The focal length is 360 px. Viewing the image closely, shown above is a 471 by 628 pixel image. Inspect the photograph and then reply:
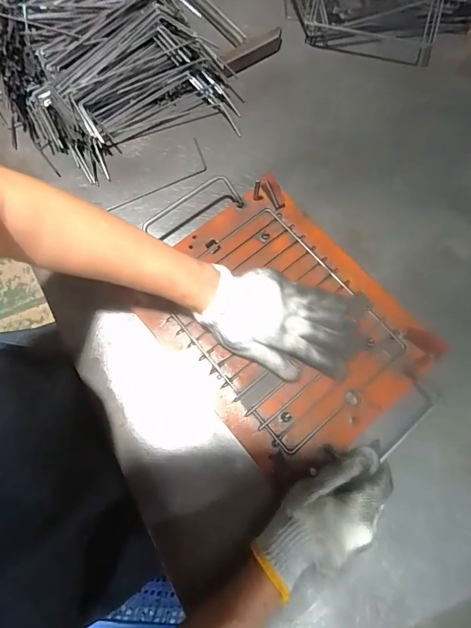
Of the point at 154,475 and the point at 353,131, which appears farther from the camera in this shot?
the point at 353,131

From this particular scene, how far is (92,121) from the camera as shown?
479 mm

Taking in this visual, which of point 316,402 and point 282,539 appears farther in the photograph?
point 316,402

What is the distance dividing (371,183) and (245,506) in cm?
44.1

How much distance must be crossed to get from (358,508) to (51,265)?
343 mm

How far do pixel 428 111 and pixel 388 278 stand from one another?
27.4 centimetres

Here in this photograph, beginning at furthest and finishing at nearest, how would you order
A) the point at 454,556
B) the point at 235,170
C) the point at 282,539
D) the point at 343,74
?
the point at 343,74 → the point at 235,170 → the point at 454,556 → the point at 282,539

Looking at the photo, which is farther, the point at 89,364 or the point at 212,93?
the point at 212,93

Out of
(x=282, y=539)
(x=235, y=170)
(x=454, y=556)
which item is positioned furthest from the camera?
(x=235, y=170)

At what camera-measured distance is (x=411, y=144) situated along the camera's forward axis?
508mm

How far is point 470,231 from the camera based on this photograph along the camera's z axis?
1.552 ft

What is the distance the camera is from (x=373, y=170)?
50.4 centimetres

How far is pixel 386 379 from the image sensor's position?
397 mm

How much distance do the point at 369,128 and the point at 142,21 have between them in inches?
13.73

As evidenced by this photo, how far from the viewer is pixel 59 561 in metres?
0.24

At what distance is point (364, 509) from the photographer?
299 millimetres

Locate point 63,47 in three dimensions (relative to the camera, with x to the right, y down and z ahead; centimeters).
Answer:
(-23.2, -35.9, 49.9)

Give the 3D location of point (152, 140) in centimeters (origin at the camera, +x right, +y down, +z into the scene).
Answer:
(-11.8, -24.5, 51.6)

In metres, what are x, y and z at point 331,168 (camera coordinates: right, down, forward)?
(0.136, -0.205, 0.511)

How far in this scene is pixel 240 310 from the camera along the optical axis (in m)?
0.38

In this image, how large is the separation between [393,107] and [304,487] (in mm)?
533

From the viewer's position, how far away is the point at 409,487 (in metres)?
0.36

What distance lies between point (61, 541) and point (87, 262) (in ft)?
0.73
